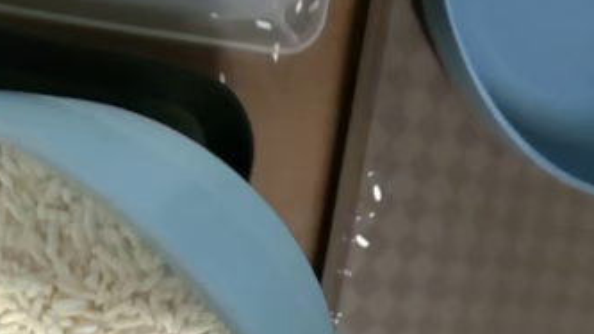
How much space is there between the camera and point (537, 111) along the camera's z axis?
0.883ft

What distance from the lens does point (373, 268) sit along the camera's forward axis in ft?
0.827

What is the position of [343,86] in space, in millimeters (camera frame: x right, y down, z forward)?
(20, -33, 245)

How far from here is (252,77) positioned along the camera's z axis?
234 mm

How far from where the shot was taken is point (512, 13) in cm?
26.3

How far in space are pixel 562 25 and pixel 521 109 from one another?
46 mm

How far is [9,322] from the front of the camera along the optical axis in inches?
5.12

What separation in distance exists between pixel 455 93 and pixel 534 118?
1.67 inches

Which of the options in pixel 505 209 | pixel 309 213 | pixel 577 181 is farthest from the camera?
pixel 505 209

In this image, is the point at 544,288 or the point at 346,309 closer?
the point at 346,309

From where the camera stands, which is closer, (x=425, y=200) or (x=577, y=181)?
(x=577, y=181)

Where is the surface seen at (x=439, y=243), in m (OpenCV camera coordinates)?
(0.066, 0.035, 0.261)

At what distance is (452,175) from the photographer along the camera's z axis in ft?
0.855

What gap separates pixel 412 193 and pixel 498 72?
0.069 meters

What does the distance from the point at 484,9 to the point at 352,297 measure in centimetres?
14.0

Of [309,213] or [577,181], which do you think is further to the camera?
[309,213]

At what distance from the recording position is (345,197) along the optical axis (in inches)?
9.69

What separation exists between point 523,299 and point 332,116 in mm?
132

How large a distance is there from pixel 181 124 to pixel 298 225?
63mm

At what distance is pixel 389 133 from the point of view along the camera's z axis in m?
0.251

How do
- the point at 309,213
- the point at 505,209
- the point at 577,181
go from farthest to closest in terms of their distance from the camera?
1. the point at 505,209
2. the point at 309,213
3. the point at 577,181

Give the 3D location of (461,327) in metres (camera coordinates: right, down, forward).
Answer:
(0.078, 0.076, 0.267)

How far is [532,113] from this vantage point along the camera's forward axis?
0.268 metres
